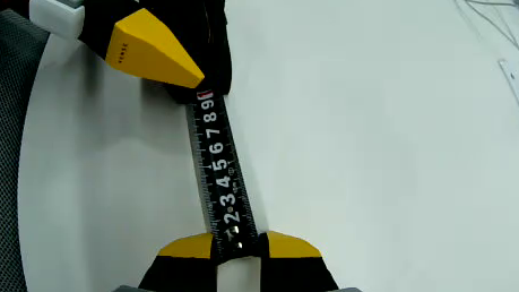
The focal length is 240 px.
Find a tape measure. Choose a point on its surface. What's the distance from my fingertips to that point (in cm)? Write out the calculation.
Where the fingertips would meet: pixel (245, 224), depth ≈ 12.5 cm
Tape measure: pixel (226, 204), depth ≈ 11.0 cm
Forward = object depth - fingertip depth = 11.0 - 12.5 = -1.5 cm
Right of the fingertips ≈ -1.0 cm
Down from the fingertips ≈ -1.9 cm
Distance = sqrt(forward^2 + right^2 + down^2) = sqrt((-1.5)^2 + (-1.0)^2 + (-1.9)^2) = 2.6 cm
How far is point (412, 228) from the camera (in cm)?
11.4
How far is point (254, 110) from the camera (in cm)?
15.2
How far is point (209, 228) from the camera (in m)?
0.124
